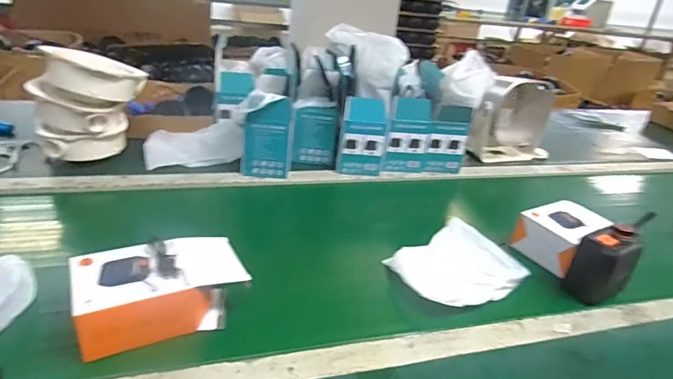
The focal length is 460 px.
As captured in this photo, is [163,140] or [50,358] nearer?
[50,358]

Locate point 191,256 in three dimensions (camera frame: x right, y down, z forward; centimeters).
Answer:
(-16.6, 7.7, 52.3)

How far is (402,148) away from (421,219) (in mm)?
149

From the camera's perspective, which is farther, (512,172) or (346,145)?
(512,172)

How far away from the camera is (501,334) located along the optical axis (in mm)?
546

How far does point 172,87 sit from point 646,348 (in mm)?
1065

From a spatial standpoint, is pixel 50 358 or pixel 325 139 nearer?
pixel 50 358

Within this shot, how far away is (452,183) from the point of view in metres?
0.94

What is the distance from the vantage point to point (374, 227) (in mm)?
942

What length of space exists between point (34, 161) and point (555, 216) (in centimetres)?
90.7

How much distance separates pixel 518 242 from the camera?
0.74 m

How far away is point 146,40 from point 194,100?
5.627 feet

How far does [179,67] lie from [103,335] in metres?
1.90

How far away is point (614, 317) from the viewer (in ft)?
1.97

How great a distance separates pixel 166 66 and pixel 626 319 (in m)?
2.09

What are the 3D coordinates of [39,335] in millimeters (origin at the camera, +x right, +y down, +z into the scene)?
(-319, 157, 492)

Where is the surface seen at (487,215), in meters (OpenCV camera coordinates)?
(0.320, 0.054, 0.968)

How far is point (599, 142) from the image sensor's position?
4.463 ft

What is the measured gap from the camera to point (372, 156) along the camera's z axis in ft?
2.98

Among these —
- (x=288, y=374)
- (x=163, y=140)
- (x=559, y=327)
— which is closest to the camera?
(x=288, y=374)

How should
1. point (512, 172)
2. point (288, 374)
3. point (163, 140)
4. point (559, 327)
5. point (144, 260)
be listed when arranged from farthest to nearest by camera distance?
point (512, 172) → point (163, 140) → point (559, 327) → point (144, 260) → point (288, 374)

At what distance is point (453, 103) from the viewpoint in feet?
2.86

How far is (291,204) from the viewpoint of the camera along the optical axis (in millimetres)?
933
